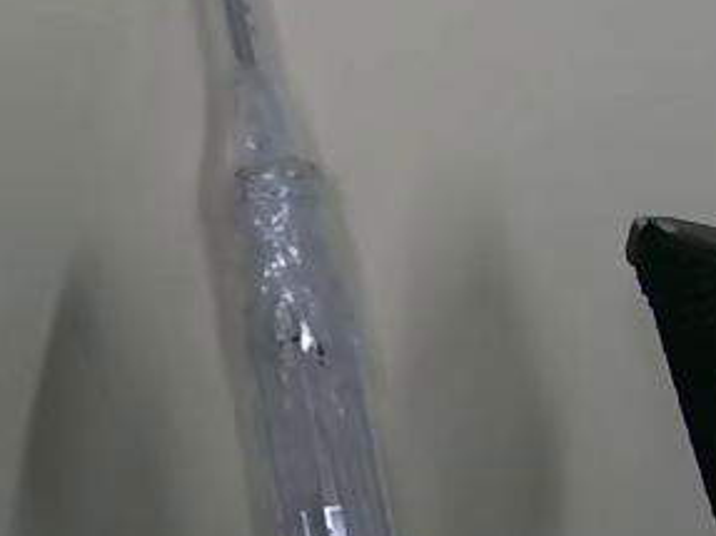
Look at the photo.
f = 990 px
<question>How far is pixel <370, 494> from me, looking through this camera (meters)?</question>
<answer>0.114 meters</answer>
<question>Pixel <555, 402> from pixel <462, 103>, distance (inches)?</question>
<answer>1.5 inches</answer>
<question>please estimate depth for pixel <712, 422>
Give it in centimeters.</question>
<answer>9.2 centimeters</answer>
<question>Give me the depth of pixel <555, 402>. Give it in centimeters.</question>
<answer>12.0 centimeters</answer>
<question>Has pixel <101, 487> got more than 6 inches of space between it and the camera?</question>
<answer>nope</answer>
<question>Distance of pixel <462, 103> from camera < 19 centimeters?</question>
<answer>yep</answer>
